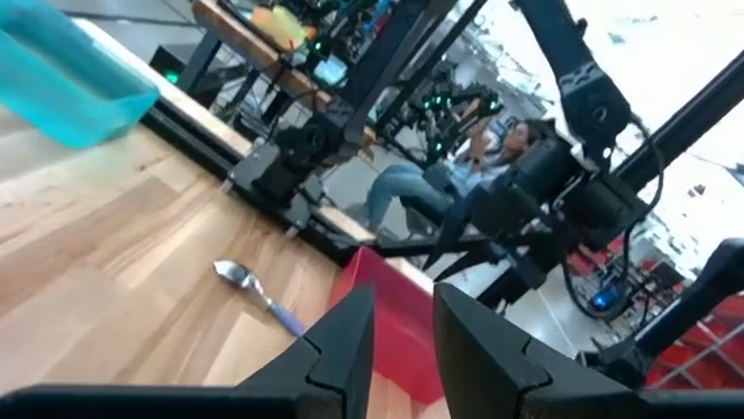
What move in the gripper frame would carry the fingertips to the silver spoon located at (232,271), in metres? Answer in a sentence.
It's 0.157 metres to the left, 0.139 metres down and 0.309 metres forward.
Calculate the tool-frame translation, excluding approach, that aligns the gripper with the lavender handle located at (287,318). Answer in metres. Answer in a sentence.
It's 0.099 metres to the left and 0.186 metres down in the gripper's frame.
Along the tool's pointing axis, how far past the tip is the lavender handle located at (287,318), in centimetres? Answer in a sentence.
The axial distance from the jaws to the lavender handle located at (287,318) is 29.3 centimetres.
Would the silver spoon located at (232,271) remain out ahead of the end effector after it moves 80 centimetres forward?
No
